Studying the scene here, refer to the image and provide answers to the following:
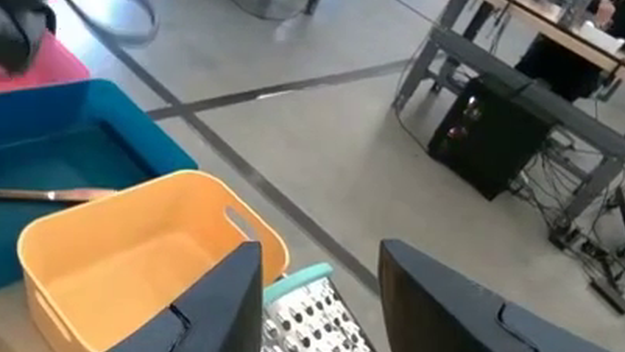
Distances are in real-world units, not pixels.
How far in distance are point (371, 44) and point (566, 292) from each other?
2.231 meters

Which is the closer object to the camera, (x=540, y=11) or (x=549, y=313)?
(x=549, y=313)

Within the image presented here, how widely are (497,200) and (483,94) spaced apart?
57.0 cm

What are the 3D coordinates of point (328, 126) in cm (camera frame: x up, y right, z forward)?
(25.3, 7.6, 263.6)

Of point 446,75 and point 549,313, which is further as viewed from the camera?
point 446,75

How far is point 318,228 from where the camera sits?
2000 mm

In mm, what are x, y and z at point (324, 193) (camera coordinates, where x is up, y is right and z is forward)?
(-76, 50, 2188)

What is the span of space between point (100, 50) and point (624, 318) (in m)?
2.701

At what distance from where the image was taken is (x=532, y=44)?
9.359 feet

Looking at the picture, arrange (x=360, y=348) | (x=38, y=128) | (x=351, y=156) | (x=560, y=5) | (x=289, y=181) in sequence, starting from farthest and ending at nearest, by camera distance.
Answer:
(x=560, y=5)
(x=351, y=156)
(x=289, y=181)
(x=38, y=128)
(x=360, y=348)

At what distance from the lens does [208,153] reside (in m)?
2.078

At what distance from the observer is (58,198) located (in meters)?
0.496

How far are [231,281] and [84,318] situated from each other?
1.288ft

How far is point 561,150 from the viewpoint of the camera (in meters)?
2.803

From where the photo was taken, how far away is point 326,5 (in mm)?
4074

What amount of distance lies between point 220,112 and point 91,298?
196.0 centimetres

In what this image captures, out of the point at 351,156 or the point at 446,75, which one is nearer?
the point at 351,156

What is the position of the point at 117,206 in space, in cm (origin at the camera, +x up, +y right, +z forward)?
(-2.7, -17.2, 43.7)

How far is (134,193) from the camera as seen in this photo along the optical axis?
44.5 cm

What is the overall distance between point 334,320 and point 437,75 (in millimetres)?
2854

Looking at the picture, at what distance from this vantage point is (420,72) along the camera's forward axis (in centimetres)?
298.4

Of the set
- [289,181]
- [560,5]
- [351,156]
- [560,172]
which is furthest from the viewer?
[560,172]

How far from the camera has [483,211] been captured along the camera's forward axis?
8.496 feet
